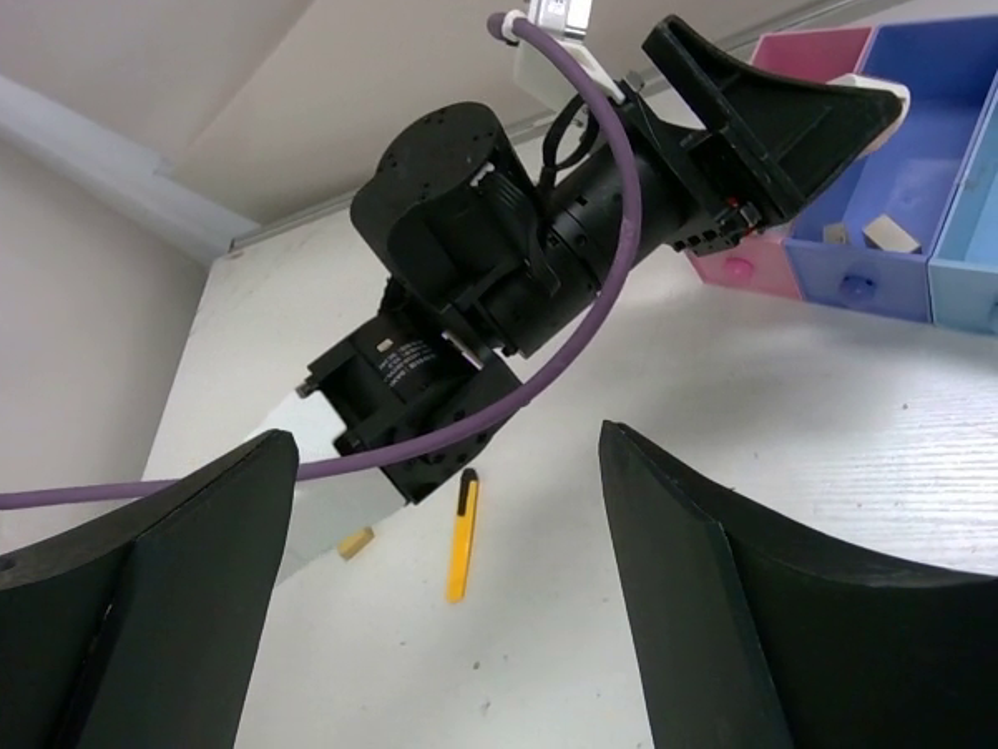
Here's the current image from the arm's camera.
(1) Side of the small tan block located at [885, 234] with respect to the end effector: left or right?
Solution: right
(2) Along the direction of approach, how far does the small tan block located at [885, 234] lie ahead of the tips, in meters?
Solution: 0.208 m
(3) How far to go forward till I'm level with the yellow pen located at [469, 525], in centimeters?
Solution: 14.5 cm
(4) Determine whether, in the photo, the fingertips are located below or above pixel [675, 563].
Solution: above
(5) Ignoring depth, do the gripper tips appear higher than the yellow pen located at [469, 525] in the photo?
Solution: yes
